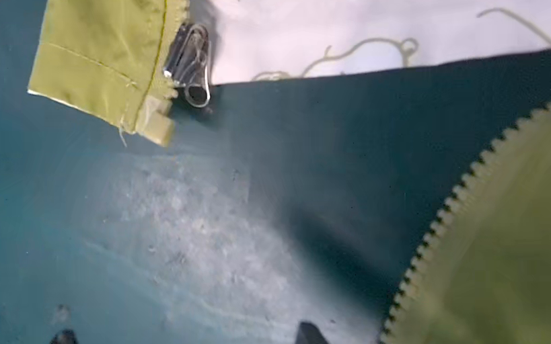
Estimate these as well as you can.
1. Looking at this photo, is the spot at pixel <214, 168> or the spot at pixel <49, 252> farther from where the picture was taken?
spot at pixel <49, 252>
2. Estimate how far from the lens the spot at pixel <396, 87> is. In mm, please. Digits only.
131
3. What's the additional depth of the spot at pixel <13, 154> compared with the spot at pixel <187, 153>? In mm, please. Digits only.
26
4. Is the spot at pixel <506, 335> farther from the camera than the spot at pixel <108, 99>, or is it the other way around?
spot at pixel <108, 99>
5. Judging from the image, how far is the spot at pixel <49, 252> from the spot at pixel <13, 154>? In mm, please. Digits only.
42
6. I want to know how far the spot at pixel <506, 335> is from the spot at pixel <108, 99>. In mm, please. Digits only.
131
